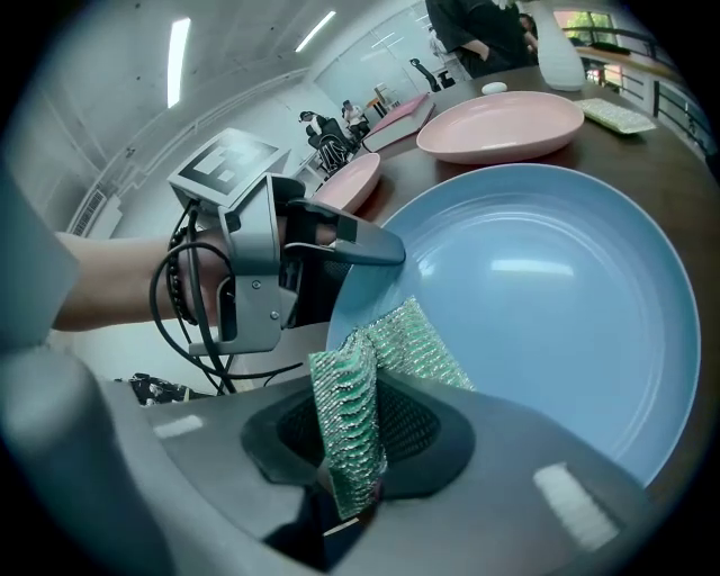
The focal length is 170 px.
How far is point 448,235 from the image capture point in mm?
142

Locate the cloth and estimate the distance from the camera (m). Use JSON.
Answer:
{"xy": [351, 394], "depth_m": 0.074}

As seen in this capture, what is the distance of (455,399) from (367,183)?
0.936ft

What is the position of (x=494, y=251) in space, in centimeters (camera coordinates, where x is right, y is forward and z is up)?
(10.3, 11.0, 3.0)

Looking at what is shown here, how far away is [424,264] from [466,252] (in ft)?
0.123

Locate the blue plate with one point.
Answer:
[541, 294]

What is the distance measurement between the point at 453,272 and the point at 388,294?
0.198 feet

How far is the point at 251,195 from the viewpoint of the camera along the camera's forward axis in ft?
0.261

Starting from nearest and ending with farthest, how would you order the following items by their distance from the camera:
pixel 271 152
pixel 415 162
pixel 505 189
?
pixel 271 152 → pixel 505 189 → pixel 415 162

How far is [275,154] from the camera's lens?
0.087 metres

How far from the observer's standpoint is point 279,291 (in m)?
0.098

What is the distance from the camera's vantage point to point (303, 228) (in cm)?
11.1

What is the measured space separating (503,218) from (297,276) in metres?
0.182

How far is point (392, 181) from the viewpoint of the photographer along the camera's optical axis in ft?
0.874

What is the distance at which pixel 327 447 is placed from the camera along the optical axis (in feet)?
0.222

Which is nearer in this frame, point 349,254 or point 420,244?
point 349,254

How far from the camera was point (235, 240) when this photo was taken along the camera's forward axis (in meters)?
0.076

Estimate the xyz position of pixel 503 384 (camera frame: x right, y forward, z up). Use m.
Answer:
(0.084, 0.075, -0.055)
